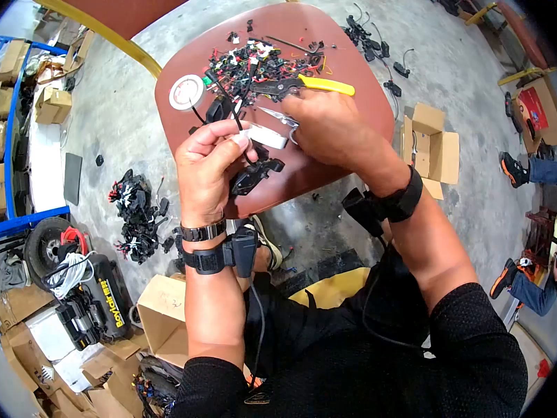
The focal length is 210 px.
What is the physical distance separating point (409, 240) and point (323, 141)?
164mm

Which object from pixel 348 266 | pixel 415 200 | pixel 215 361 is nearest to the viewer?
pixel 415 200

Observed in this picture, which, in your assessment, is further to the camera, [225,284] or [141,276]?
[141,276]

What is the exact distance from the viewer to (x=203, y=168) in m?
0.210

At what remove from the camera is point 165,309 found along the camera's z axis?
0.606 m

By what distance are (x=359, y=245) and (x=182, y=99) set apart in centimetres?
75.4

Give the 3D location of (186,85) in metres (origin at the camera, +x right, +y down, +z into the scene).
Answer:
(-0.160, -0.222, 0.310)

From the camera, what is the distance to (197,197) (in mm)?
222

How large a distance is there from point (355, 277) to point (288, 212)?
1.168 ft

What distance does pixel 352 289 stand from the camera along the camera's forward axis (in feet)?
1.693

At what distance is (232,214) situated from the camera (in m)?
0.355

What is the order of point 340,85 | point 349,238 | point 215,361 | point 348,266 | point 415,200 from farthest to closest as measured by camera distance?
1. point 349,238
2. point 348,266
3. point 340,85
4. point 215,361
5. point 415,200

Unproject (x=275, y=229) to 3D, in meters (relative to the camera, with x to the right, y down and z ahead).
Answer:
(-0.013, 0.076, 0.815)

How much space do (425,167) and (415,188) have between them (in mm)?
669

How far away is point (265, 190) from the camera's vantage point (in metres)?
0.332

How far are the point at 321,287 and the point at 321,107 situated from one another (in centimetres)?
48.5

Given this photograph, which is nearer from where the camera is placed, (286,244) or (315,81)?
(315,81)

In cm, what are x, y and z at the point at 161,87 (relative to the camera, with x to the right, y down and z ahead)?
(-23.6, -25.2, 33.9)

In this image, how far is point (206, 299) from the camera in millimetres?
265

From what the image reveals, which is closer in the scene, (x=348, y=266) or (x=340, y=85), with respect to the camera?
(x=340, y=85)

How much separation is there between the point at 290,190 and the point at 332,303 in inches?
13.85

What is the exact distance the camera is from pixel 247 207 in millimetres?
346

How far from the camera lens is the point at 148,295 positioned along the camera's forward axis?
64.6 centimetres
